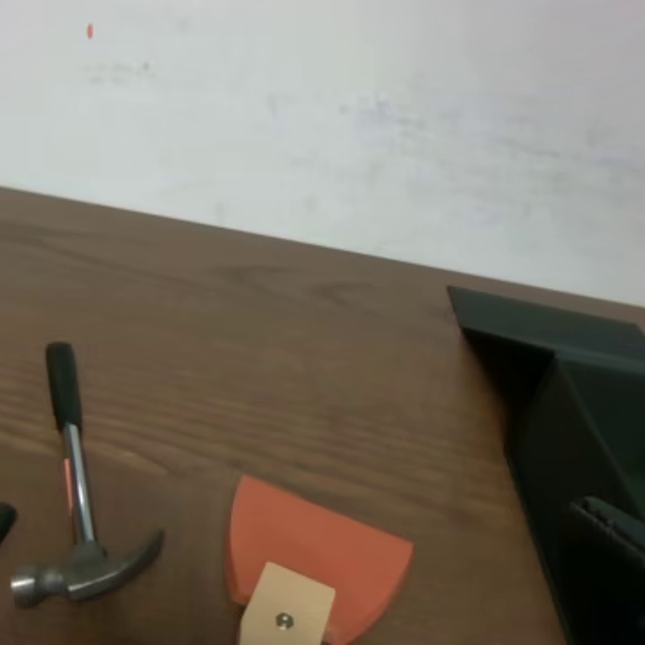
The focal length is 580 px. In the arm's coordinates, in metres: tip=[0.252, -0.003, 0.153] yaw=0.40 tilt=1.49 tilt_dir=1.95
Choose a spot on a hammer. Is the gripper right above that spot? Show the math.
Hammer: pixel (90, 574)
Going straight down, the gripper lands: below the picture
Gap right in the picture ≈ -0.052 m
Gap up in the picture ≈ 0.093 m
Picture right, in the arm's axes = (cos(yaw), sin(yaw)) = (cos(0.40), sin(0.40)) = (0.921, 0.389)
Picture up, in the arm's axes = (-sin(yaw), cos(yaw)) = (-0.389, 0.921)
Move = gap right × picture right + gap up × picture up = -0.052 × (0.921, 0.389) + 0.093 × (-0.389, 0.921) = (-0.084, 0.065) m
Goal = tip + move = (0.252, -0.003) + (-0.084, 0.065) = (0.168, 0.062) m
Distance to move = √((-0.084)² + 0.065²) = 0.106 m
Lined up (within 0.02 m)? 0.106 ≥ 0.02, so no
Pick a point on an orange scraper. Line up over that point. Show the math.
Orange scraper: pixel (305, 556)
Going straight down, the gripper lands: below the picture
Gap right in the picture ≈ 0.043 m
Gap up in the picture ≈ 0.115 m
Picture right, in the arm's axes = (cos(yaw), sin(yaw)) = (cos(0.40), sin(0.40)) = (0.921, 0.389)
Picture up, in the arm's axes = (-sin(yaw), cos(yaw)) = (-0.389, 0.921)
Move = gap right × picture right + gap up × picture up = 0.043 × (0.921, 0.389) + 0.115 × (-0.389, 0.921) = (-0.005, 0.123) m
Goal = tip + move = (0.252, -0.003) + (-0.005, 0.123) = (0.247, 0.120) m
Distance to move = √((-0.005)² + 0.123²) = 0.123 m
Already lined up (within 0.02 m)? 0.123 ≥ 0.02, so no
